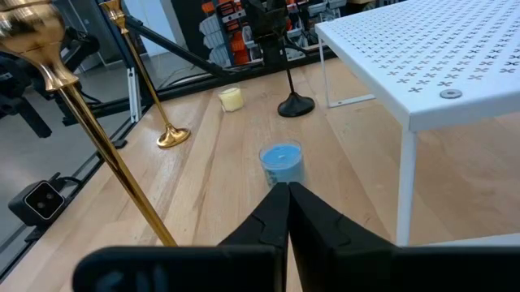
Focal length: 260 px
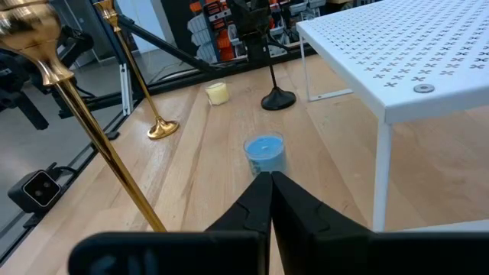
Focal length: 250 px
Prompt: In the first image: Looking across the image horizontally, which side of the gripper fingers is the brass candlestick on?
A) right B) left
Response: B)

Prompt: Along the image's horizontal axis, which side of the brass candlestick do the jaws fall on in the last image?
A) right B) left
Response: A)

